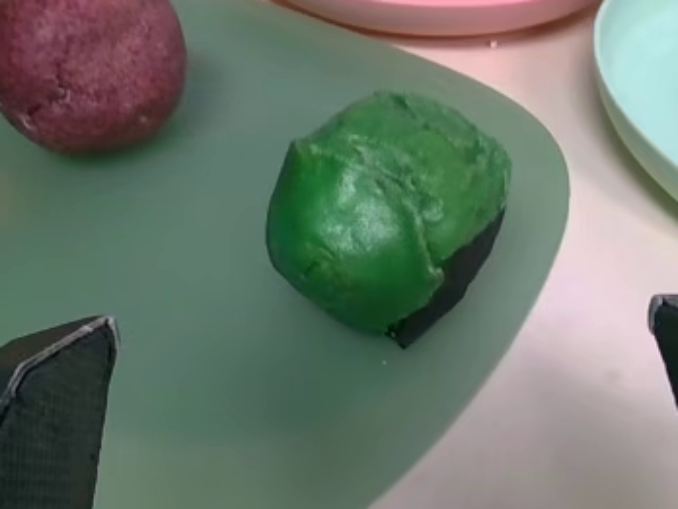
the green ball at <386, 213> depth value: 17 cm
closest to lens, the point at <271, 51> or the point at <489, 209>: The point at <489, 209>
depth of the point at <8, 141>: 25 cm
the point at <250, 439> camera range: 18 cm
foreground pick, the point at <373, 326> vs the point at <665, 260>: The point at <373, 326>
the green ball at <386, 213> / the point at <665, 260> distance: 10 cm
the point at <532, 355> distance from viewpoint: 20 cm
